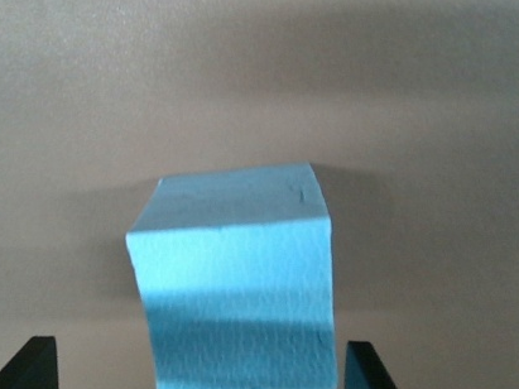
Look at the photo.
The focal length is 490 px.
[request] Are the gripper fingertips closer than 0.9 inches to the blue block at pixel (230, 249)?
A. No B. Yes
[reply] A. No
